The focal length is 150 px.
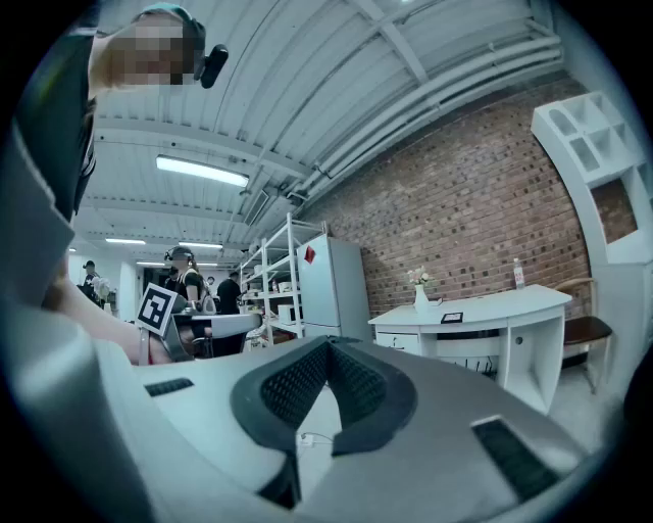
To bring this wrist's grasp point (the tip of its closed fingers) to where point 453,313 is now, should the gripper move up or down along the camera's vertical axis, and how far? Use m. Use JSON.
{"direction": "down", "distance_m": 0.278}

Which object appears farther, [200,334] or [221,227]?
[221,227]

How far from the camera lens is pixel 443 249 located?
1.180 meters

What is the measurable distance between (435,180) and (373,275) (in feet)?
3.932

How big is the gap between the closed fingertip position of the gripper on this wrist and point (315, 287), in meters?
1.428

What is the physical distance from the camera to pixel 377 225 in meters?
1.722

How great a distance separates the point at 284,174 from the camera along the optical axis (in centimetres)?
239.3

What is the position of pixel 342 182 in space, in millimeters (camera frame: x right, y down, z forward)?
(247, -1135, 2189)

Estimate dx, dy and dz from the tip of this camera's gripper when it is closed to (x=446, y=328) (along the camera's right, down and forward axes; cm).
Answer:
(68.5, 35.0, 58.3)

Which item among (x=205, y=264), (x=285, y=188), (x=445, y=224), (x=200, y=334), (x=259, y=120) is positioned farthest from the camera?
(x=205, y=264)

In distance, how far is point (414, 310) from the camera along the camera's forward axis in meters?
1.122

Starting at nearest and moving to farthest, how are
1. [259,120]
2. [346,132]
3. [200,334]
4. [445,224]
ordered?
1. [200,334]
2. [445,224]
3. [259,120]
4. [346,132]

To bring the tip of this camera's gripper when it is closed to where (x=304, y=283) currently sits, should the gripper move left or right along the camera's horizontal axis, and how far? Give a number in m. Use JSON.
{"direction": "left", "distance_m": 0.227}

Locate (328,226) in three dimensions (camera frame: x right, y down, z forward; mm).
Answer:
(31, -482, 2367)

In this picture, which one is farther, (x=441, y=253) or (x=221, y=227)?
(x=221, y=227)

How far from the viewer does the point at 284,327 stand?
1.843 meters

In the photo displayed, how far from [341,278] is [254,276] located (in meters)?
2.192

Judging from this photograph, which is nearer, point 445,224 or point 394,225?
point 445,224

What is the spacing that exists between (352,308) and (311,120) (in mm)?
2238

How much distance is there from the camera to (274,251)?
2.796 m

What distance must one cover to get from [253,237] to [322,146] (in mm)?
3656

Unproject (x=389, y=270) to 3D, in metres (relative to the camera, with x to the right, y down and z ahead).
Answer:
(0.682, 0.142, 1.580)

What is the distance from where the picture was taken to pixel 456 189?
1078 millimetres

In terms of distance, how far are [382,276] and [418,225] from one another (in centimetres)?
66.3

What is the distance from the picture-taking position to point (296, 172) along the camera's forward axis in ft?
7.026

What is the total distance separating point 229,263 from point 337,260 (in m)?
4.801

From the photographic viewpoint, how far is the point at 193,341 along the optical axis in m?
0.160
